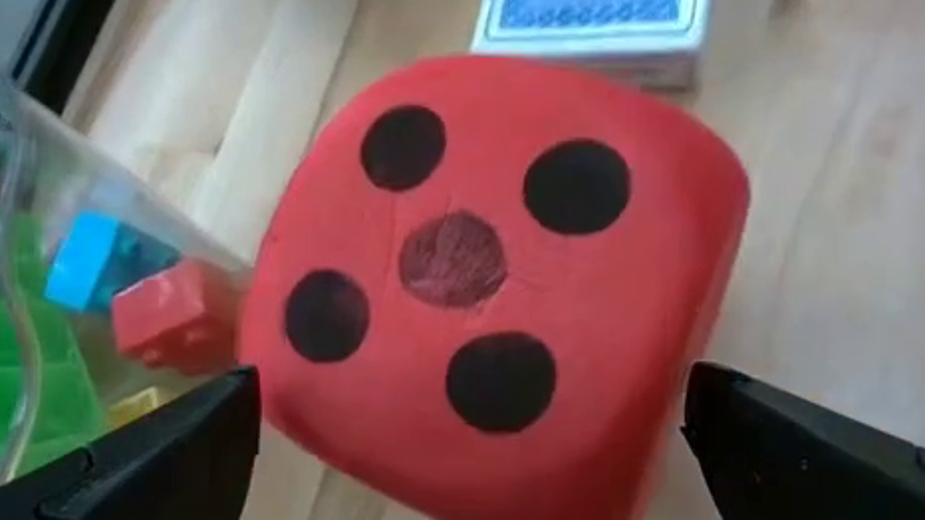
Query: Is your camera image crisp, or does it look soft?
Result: It looks rather soft and slightly blurry, though the main shapes and colours are still clear.
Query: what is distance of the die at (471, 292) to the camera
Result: 4.0 inches
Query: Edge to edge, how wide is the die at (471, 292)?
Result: 3.0 inches
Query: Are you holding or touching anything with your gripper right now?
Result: A big red die with black spots sits between my two black jaws, but I can't tell for sure whether they are gripping it.
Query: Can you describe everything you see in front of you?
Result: A large red die with rounded corners and five spots facing me fills the middle of the view, between two black gripper jaws; four spots are black and the centre one is a worn, dark reddish colour. On the left is a clear container with blue, red, green and yellow pieces in it, and at the top is a box with a blue pattern and a white border. Everything is on a light wooden surface.
